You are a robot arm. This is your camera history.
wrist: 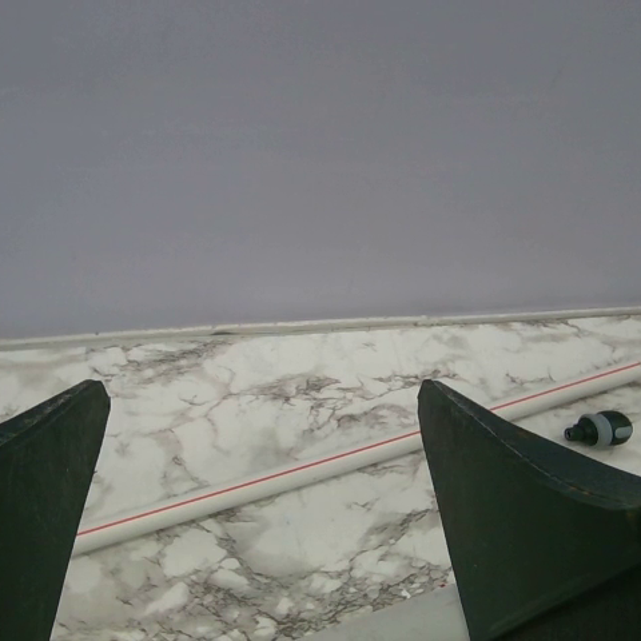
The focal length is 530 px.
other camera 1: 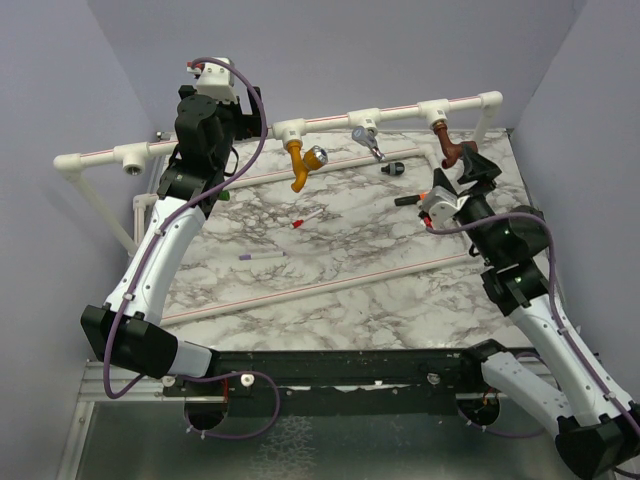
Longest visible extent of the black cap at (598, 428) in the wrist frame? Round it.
3 in
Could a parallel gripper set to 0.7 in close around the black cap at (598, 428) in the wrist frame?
no
